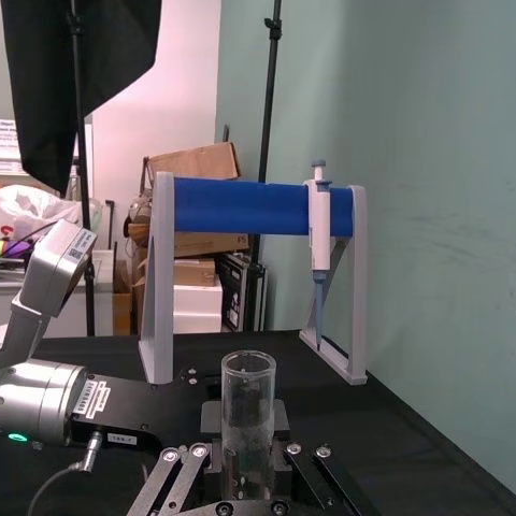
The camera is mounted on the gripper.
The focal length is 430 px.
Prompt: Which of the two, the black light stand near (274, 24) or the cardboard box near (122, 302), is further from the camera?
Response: the cardboard box

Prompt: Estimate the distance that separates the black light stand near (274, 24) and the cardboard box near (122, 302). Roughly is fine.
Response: about 1.48 m

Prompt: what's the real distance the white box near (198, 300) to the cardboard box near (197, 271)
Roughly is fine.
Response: about 0.13 m

